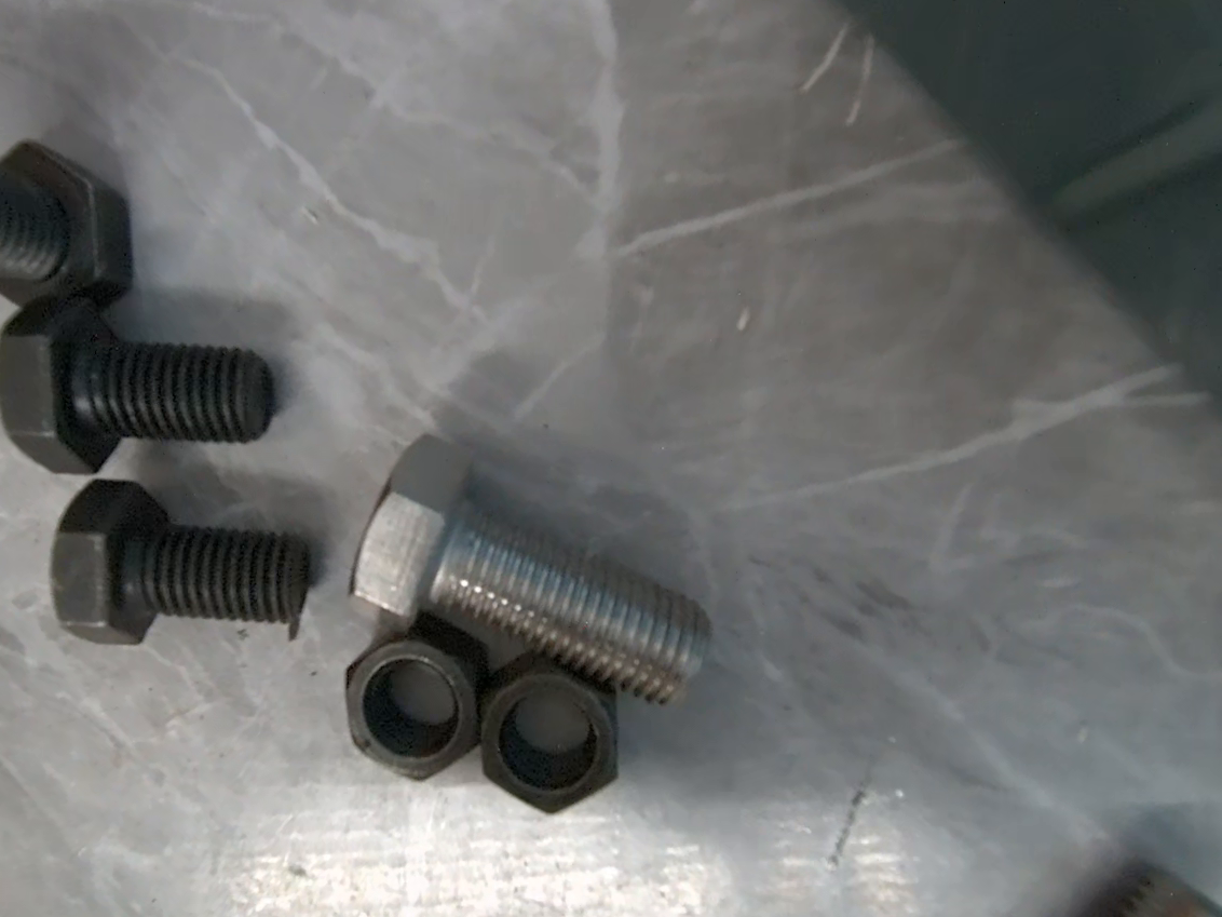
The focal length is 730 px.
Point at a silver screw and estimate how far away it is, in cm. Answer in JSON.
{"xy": [443, 560], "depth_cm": 9.7}
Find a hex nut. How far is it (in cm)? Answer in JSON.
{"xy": [551, 780], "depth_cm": 11.2}
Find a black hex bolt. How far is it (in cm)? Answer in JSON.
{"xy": [134, 568], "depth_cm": 10.9}
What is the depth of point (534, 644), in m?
0.103
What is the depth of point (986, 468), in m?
0.104
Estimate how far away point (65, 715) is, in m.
0.134
